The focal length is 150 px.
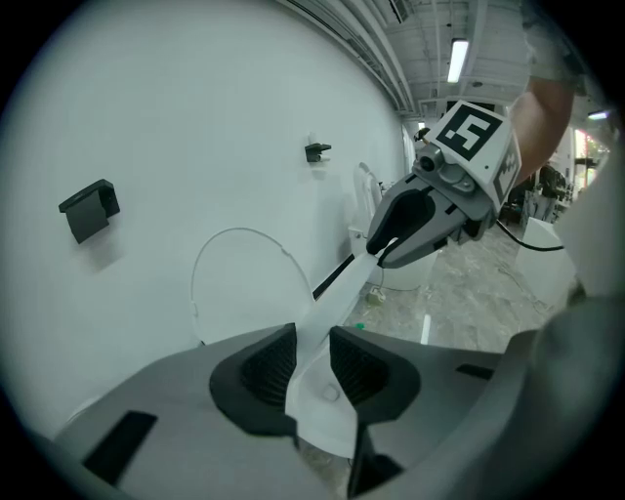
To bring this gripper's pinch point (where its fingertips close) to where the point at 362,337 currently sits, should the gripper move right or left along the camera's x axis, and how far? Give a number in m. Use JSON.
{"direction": "right", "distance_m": 0.022}

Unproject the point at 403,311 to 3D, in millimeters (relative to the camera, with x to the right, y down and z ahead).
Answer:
(675, 440, 943)

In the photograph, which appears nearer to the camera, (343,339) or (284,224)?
(343,339)

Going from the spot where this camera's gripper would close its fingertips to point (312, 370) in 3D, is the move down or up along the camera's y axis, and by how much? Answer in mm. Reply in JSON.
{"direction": "down", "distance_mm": 411}

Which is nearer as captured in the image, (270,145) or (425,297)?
(270,145)

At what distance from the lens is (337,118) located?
1.049 metres

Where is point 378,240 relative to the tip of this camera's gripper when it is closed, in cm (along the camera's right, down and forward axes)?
(7.5, -6.7, 6.4)

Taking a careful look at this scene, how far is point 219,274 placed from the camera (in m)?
0.329

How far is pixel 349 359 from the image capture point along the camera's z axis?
75mm

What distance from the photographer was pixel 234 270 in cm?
35.9

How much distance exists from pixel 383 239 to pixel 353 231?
1.017 meters

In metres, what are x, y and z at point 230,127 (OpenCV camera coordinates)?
(-0.375, -0.575, 0.511)

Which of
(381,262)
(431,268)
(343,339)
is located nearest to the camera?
(343,339)

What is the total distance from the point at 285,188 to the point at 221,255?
24.36 inches

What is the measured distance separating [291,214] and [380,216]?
2.507ft

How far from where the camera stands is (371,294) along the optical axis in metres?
1.067

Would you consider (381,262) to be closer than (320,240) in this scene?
Yes

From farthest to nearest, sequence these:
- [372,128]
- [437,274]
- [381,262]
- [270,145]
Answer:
[372,128]
[437,274]
[270,145]
[381,262]

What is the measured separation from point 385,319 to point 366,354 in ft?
3.537

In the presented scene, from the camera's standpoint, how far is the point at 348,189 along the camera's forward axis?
4.413 ft

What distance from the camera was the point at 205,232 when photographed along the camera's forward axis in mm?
551

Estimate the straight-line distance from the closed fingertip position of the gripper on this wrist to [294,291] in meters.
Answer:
0.394

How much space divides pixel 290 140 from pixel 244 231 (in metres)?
0.734

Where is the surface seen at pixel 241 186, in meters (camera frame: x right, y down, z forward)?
(-0.334, -0.312, 0.629)

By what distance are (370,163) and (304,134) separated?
1.244 metres

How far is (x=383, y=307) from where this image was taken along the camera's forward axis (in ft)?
3.349

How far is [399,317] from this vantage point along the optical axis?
0.903 metres
